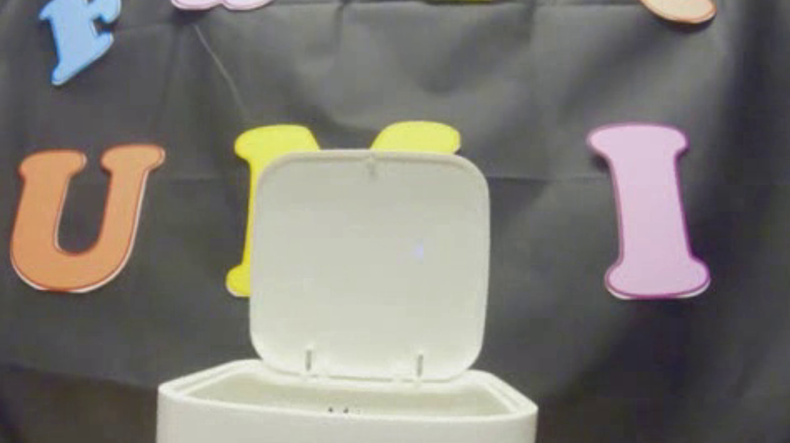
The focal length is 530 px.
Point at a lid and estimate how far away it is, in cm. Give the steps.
Position in the image: (372, 217)
Edges: (251, 260), (488, 268)
Span in pixels = √((488 - 251)² + (268 - 260)²) = 237 px
Actual span ≈ 18.6 cm
Distance from the camera = focal length × actual span / span in pixels = 530 × 18.6 / 237 = 41.6 cm
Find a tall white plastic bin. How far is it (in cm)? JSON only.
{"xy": [335, 433], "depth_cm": 23.5}
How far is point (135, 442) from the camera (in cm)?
80.4
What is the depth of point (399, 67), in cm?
78.7
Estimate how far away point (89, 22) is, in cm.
92.4
